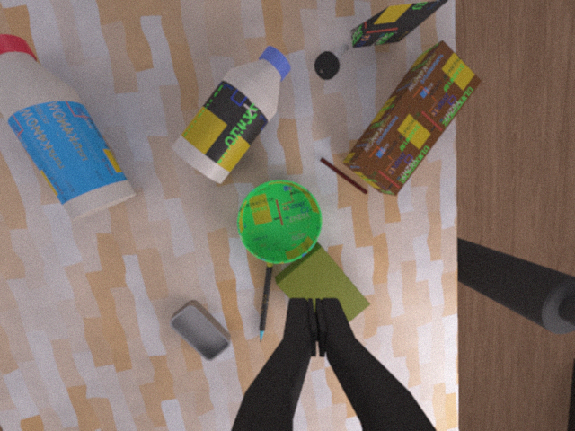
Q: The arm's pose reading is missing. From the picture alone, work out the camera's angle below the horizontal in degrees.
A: 77°.
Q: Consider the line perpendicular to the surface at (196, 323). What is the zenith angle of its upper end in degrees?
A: 0°.
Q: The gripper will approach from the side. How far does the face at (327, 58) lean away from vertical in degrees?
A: 90°.
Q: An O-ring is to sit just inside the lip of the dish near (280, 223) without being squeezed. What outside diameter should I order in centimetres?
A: 9 cm.
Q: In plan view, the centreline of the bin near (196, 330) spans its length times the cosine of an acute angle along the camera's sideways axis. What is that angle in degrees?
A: 52°.
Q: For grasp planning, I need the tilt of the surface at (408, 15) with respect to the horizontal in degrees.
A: 90°.
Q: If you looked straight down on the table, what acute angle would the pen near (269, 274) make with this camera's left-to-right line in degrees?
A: 83°.
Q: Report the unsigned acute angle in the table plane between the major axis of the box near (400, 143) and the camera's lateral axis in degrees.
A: 54°.
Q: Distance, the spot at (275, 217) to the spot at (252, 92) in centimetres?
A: 14 cm.
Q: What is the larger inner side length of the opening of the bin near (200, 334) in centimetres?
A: 7 cm.
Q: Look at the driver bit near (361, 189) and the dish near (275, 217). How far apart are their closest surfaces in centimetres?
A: 4 cm.
